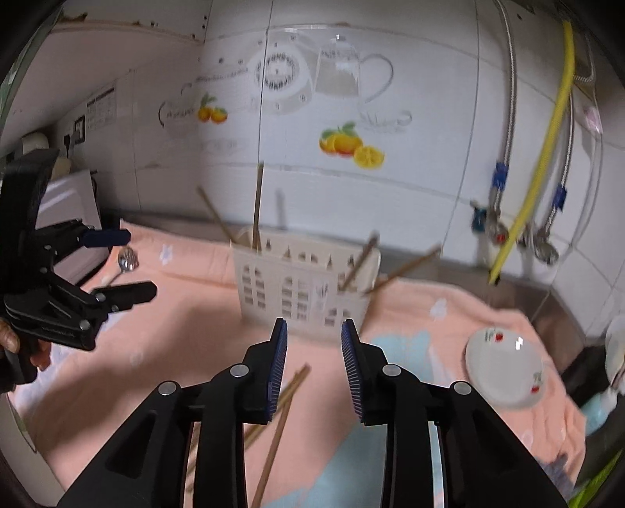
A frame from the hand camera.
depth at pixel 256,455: 8.0 inches
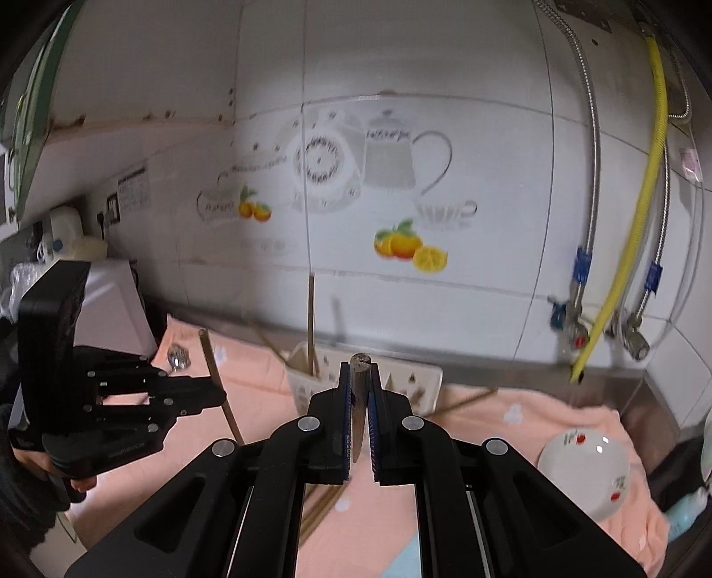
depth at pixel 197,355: 20.7 inches
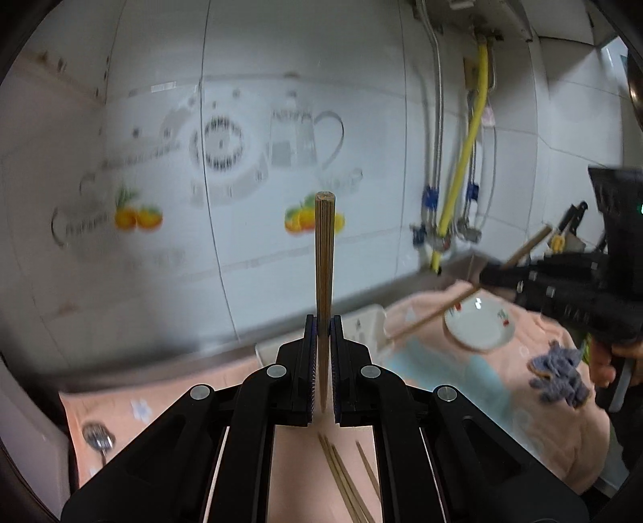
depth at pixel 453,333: 18.2 inches
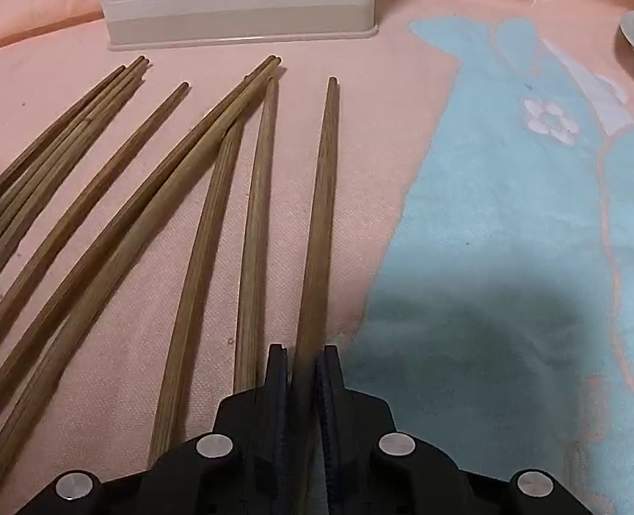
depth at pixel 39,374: 4.9 inches
